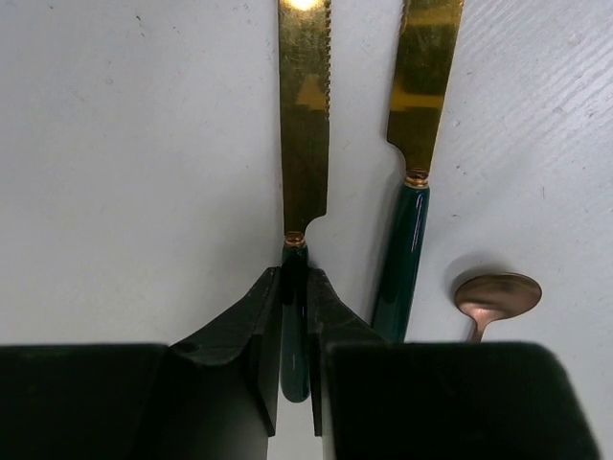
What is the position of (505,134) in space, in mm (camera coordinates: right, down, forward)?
(62, -32, 118)

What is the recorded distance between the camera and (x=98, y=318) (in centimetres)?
17.5

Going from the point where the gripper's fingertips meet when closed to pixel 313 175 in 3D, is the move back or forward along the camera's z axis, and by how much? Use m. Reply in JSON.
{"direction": "back", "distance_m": 0.021}

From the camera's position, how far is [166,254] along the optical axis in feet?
0.503

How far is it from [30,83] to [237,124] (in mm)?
73

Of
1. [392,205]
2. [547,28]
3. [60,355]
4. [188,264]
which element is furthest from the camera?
[188,264]

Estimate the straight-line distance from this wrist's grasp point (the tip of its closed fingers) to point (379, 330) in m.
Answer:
0.041

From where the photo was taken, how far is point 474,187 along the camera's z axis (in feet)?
0.416

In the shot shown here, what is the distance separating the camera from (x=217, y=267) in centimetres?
15.3

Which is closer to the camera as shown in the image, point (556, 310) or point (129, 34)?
point (129, 34)

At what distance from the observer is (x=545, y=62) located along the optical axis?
0.353ft

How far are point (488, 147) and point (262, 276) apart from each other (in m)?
0.086

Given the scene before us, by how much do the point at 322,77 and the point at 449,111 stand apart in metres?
0.041

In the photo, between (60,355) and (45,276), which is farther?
(45,276)

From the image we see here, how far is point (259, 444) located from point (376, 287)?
8.6 cm

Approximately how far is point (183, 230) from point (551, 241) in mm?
137

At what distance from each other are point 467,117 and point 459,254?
0.050 metres

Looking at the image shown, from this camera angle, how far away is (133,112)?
0.128m

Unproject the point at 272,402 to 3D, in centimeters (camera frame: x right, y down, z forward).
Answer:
(-0.8, 3.8, 8.4)

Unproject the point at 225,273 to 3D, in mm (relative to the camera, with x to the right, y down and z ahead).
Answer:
(-34, 16, 154)

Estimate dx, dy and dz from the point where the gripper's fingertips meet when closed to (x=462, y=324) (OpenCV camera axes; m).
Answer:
(0.069, 0.020, 0.004)

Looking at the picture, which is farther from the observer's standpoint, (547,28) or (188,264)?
(188,264)

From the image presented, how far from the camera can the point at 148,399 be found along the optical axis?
31 mm

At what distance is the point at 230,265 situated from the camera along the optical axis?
0.500 feet

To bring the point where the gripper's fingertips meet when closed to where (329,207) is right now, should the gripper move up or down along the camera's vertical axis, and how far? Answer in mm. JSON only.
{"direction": "up", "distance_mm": 26}

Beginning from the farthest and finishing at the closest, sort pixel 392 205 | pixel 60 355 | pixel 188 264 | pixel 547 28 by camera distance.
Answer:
pixel 188 264 > pixel 392 205 > pixel 547 28 > pixel 60 355

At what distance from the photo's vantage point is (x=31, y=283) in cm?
17.0
